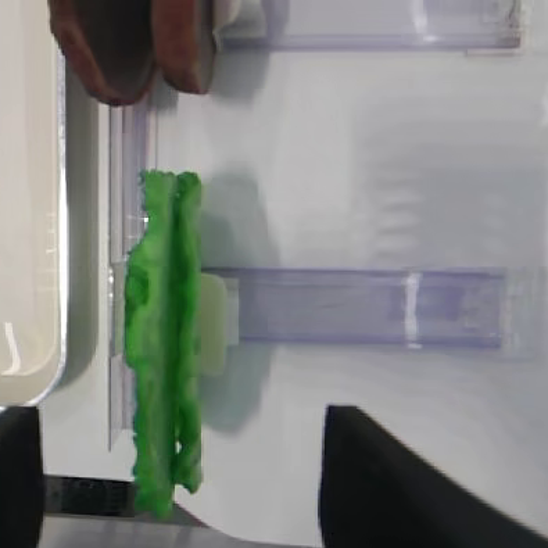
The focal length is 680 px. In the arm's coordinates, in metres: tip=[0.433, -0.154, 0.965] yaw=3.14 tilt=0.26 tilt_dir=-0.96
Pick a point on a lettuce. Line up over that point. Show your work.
Lettuce: pixel (164, 335)
Spot straight below the gripper: (235, 317)
Offset right in the picture ~ -0.016 m
Offset up in the picture ~ 0.006 m, after correcting for the viewing angle (in raw pixels, the point is below the landing spot)
Picture right, in the arm's axes = (cos(yaw), sin(yaw)) = (cos(3.14), sin(3.14)) = (-1.000, 0.002)
Picture up, in the arm's axes = (-sin(yaw), cos(yaw)) = (-0.002, -1.000)
Move = offset right * picture right + offset up * picture up = -0.016 * (-1.000, 0.002) + 0.006 * (-0.002, -1.000) = (0.016, -0.006) m
New position = tip + move = (0.433, -0.154) + (0.016, -0.006) = (0.449, -0.160) m
Distance to move = sqrt(0.016**2 + (-0.006)**2) = 0.017 m
Lined up to begin with (within 0.02 m)? 0.017 < 0.02, so yes
